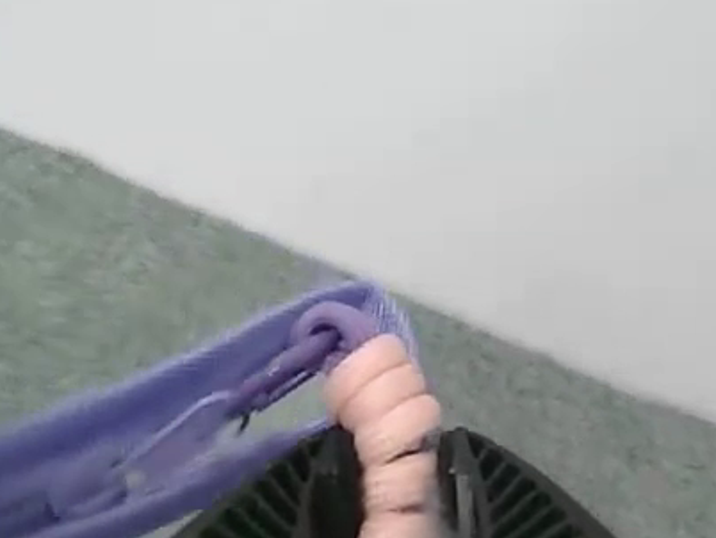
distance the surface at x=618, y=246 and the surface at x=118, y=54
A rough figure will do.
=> ~306 mm.
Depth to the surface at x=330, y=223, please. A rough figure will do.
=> ~495 mm.
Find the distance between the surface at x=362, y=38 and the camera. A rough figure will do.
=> ~426 mm.
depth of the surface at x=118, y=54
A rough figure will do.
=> ~486 mm.
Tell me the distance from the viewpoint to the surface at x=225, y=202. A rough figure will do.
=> ~515 mm.
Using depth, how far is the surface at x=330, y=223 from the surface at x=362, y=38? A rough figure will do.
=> ~117 mm.
